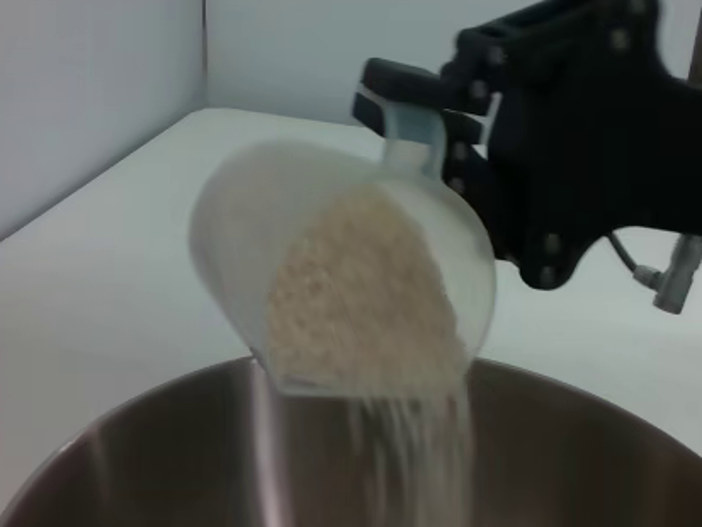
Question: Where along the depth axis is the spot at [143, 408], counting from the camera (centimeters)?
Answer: Estimated at 34.8cm.

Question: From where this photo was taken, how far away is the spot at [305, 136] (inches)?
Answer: Approximately 32.7in.

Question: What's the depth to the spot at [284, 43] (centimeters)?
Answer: The depth is 86.2cm.

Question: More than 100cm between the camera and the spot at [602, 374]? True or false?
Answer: false

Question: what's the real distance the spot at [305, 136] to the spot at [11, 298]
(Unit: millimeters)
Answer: Best guess: 321mm.

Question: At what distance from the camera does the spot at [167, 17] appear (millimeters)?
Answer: Approximately 805mm.

